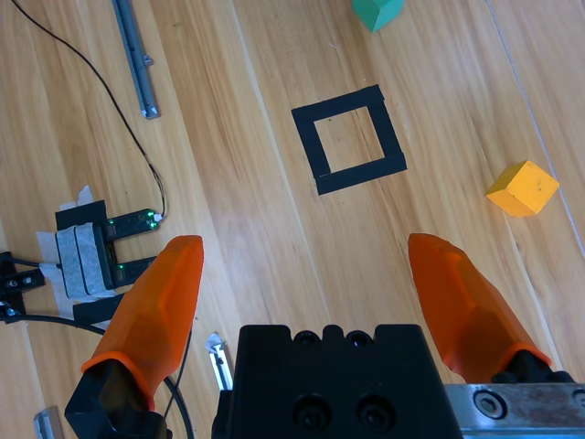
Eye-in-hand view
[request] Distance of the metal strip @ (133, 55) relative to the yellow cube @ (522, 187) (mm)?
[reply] 433 mm
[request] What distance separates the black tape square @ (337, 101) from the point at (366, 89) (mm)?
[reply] 37 mm
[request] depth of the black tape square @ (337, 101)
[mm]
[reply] 402 mm
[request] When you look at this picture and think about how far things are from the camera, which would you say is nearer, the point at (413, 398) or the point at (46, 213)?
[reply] the point at (413, 398)
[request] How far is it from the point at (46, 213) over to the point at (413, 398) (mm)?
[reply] 441 mm
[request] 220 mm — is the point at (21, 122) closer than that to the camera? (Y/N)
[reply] N
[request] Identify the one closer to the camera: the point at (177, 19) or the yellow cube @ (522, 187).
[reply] the yellow cube @ (522, 187)
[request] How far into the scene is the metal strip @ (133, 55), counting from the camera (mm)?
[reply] 393 mm
